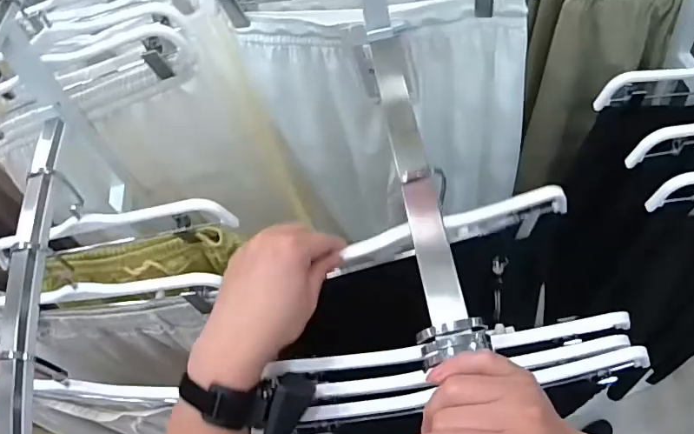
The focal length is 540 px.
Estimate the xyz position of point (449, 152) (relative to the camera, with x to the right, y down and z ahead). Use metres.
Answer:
(0.142, -0.089, 0.728)

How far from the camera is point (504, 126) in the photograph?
67.4 centimetres

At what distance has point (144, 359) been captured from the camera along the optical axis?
68.5 cm

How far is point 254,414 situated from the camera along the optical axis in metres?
0.405

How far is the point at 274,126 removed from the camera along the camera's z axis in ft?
2.408

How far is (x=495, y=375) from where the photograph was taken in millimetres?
316

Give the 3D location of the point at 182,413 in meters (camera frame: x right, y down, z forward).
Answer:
(-0.133, 0.157, 0.393)

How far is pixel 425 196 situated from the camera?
0.408 meters

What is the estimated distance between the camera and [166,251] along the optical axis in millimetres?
654

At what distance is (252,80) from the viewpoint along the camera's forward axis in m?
0.667

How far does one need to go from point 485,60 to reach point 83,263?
0.571 metres

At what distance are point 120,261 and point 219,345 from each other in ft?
1.063

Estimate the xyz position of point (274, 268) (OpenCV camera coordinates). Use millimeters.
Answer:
(-57, 40, 415)

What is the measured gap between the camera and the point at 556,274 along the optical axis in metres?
0.955
